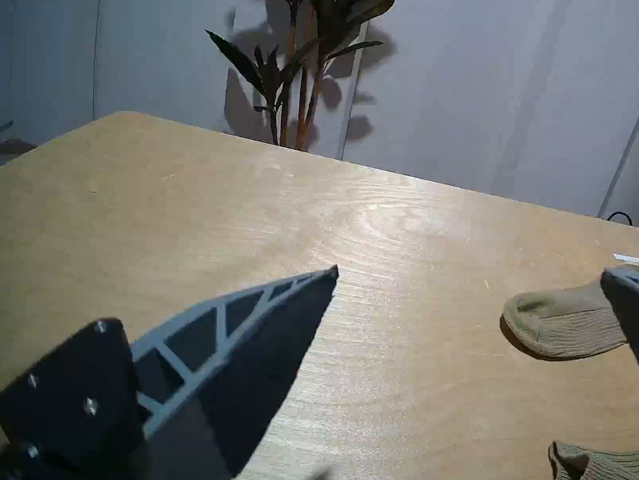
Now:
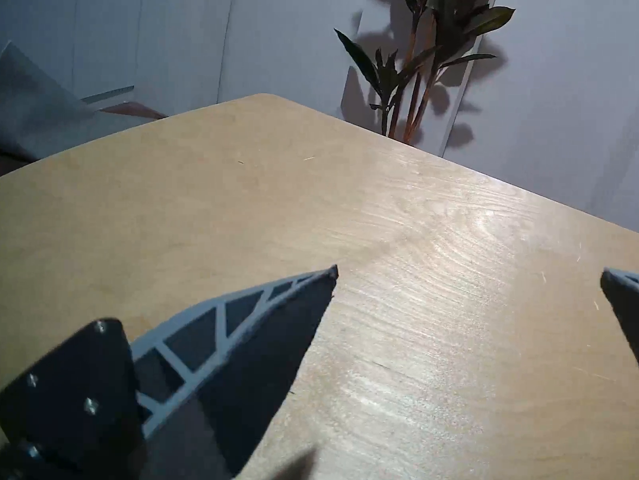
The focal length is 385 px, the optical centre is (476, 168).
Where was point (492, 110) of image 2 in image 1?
[386, 98]
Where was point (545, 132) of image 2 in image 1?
[444, 115]
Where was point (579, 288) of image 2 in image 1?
[469, 269]
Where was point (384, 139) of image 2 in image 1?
[254, 144]
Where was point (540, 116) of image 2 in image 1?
[438, 100]
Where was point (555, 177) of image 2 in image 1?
[460, 158]
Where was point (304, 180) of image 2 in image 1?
[162, 202]
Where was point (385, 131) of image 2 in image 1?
[274, 134]
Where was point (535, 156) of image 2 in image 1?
[437, 140]
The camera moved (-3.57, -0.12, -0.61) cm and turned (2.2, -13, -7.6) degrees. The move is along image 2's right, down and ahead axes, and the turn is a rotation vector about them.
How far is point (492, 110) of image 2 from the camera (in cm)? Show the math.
Match in image 1: (386, 98)
Lens distortion: small
Corrected for the turn = (386, 98) rotated by (-2.2, 13, 7.6) degrees = (484, 109)
Disparity in x = 484 − 492 = -8 px, too small to triangulate
Depth ≈ 184.1 cm
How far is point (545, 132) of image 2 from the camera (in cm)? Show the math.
Match in image 1: (444, 115)
Lens distortion: small
Corrected for the turn = (444, 115) rotated by (-2.2, 13, 7.6) degrees = (538, 132)
Disparity in x = 538 − 545 = -7 px, too small to triangulate
Depth ≈ 184.2 cm
